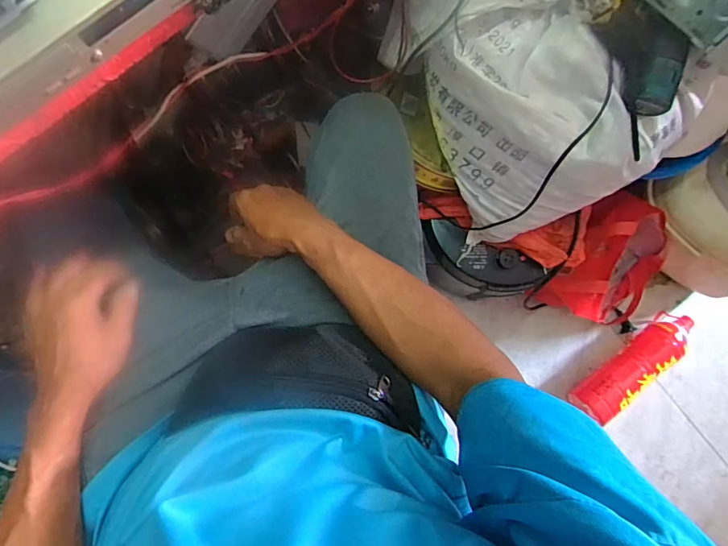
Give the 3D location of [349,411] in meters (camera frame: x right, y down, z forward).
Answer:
(-0.013, 0.125, 0.432)

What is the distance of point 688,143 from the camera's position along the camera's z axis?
81.7cm

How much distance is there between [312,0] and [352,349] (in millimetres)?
514

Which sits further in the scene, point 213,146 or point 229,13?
point 213,146

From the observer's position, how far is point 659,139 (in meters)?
0.62

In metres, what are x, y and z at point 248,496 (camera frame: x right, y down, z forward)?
(-0.086, 0.166, 0.356)

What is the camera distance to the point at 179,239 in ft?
3.27

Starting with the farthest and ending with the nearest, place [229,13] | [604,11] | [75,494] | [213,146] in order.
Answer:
[213,146], [229,13], [604,11], [75,494]

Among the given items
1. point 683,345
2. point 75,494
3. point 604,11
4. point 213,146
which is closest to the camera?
point 75,494

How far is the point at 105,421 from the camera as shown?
0.50m

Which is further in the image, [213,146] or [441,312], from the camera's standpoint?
[213,146]

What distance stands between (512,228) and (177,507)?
1.938 feet

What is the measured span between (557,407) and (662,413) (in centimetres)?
79.7

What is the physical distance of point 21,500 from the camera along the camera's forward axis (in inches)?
16.43

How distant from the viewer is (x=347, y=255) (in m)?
0.51

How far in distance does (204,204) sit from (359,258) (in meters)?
0.61

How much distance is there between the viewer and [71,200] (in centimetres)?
86.3

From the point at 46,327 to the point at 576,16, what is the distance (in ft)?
2.22

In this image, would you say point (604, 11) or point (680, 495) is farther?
point (680, 495)

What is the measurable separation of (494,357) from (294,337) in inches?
7.66

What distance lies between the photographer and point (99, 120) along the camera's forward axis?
736mm

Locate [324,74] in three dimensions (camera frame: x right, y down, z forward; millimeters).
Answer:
(-64, -326, 788)

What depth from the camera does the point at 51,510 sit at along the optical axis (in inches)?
16.72
